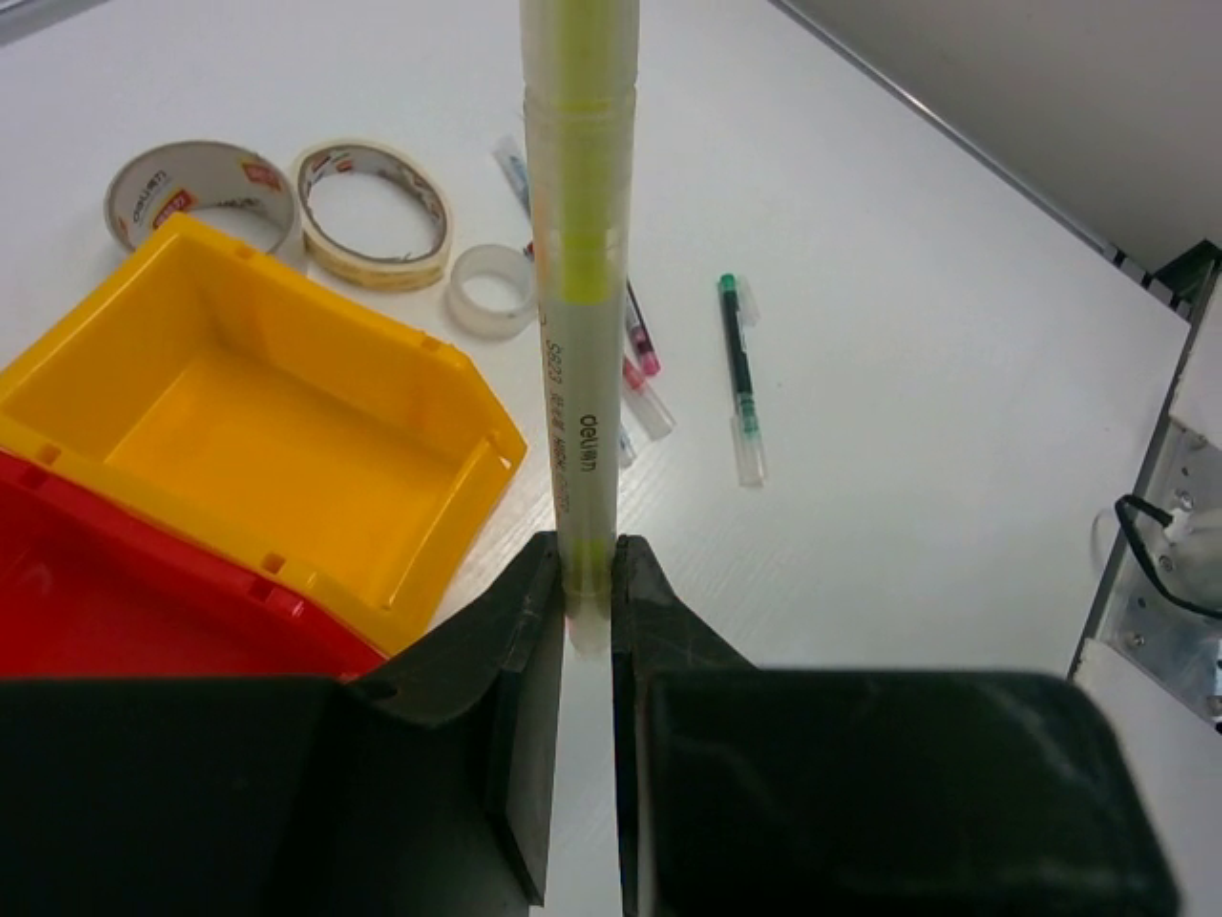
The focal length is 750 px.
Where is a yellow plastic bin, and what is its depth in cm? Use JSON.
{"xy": [260, 415], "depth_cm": 36.2}
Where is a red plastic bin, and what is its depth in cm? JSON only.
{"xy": [104, 593], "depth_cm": 31.5}
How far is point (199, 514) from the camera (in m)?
0.266
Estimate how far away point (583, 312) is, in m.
0.083
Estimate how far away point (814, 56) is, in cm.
59.8
